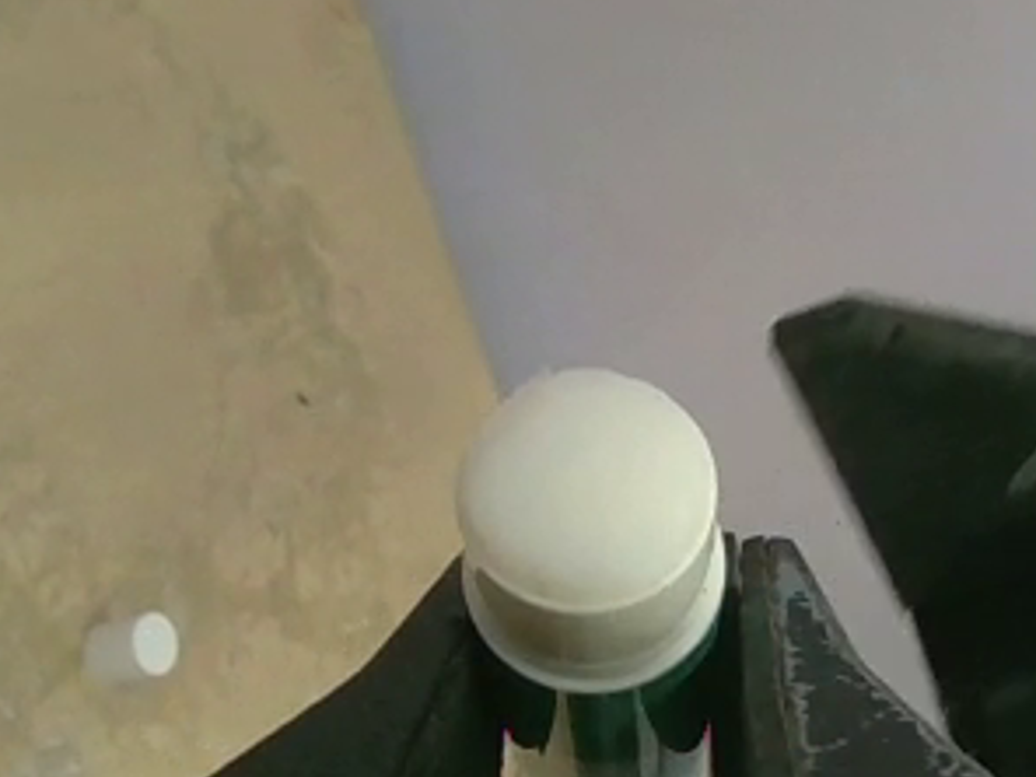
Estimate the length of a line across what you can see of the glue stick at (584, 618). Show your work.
Real size ≈ 1.8 cm
Opposite edges: (472, 624), (720, 611)
Size in the image = √((720 − 472)² + (624 − 611)²) = 248 px
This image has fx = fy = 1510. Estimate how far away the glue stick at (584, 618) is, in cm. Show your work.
Distance from the camera = focal length × real size / size in the image = 1510 × 1.8 / 248 = 11.0 cm
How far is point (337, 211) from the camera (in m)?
0.669
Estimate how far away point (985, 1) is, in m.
0.700
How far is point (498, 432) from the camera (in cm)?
10.5
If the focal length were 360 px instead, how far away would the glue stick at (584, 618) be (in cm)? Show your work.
Distance from the camera = focal length × real size / size in the image = 360 × 1.8 / 248 = 2.6 cm
